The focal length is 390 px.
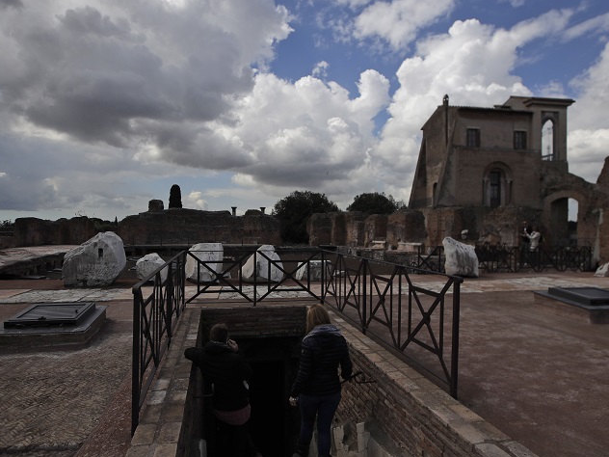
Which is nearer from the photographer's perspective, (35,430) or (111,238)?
(35,430)

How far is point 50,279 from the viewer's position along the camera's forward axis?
35.5 ft

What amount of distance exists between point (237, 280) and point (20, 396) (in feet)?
24.4

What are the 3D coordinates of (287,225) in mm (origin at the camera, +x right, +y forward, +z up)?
(-1908, 40995, 276)

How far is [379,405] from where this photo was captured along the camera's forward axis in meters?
4.04

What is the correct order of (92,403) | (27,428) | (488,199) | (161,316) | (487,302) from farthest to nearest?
1. (488,199)
2. (487,302)
3. (161,316)
4. (92,403)
5. (27,428)

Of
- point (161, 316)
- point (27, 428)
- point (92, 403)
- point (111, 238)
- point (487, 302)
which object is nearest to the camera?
point (27, 428)

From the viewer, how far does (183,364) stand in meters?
3.86

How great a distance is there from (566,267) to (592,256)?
0.96 metres

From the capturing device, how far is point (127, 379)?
359 cm

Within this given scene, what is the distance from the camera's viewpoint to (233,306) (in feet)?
21.7

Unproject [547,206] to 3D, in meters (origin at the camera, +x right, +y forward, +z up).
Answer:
(19.79, 34.18, 1.69)

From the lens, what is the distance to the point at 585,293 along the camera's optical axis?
21.7ft

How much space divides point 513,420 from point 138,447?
8.85 feet

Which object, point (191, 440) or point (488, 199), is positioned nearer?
point (191, 440)

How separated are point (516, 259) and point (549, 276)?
125cm

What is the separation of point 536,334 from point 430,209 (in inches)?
876

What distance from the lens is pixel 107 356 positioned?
4.18 m

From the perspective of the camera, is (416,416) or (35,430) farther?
(416,416)

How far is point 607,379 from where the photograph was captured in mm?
3940

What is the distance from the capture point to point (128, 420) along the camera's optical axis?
2805mm

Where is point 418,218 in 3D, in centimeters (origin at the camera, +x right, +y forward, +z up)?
(576, 2075, 47)

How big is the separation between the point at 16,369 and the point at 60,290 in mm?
5435
